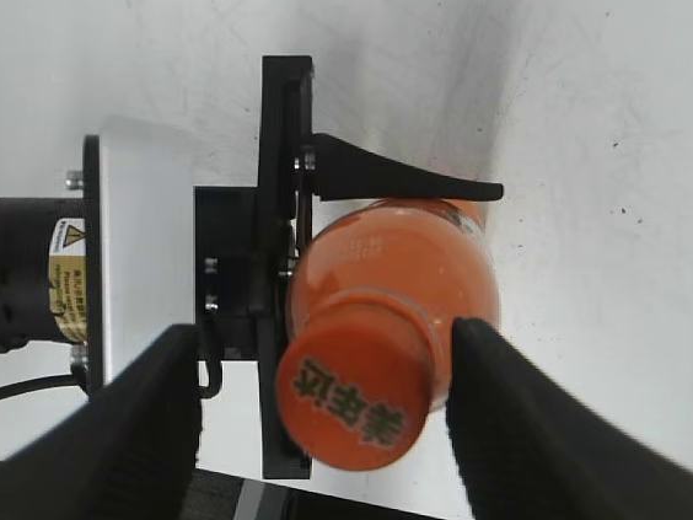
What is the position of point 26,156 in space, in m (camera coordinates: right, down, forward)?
(-0.203, -0.066, 0.379)

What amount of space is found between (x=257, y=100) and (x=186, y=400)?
0.873 ft

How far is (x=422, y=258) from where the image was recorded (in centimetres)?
15.0

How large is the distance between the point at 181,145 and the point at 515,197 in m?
0.22

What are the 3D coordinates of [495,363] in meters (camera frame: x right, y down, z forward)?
(0.024, 0.017, 0.099)

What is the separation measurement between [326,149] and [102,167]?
0.09 metres

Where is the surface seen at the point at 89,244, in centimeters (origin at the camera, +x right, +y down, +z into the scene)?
(-6.2, -0.4, 14.3)

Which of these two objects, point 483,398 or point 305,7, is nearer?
point 483,398

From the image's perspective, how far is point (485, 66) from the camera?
31.9 cm

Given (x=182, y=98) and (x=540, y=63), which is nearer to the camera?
(x=540, y=63)

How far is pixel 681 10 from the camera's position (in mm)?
298

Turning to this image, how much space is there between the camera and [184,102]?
353mm

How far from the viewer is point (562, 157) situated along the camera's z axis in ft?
1.05

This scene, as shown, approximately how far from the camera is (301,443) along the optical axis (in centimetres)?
11.6

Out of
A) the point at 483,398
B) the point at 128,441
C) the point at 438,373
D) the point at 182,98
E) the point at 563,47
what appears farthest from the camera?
the point at 182,98

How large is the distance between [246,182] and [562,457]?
301 mm

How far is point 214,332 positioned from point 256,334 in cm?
1.4

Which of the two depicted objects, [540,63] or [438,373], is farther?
[540,63]

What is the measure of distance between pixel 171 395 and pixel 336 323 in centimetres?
3.3

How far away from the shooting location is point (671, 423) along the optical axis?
1.098 feet

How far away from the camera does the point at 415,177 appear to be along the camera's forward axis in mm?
213

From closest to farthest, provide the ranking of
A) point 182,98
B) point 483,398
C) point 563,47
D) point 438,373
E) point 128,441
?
point 128,441, point 483,398, point 438,373, point 563,47, point 182,98

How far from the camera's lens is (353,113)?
336 millimetres
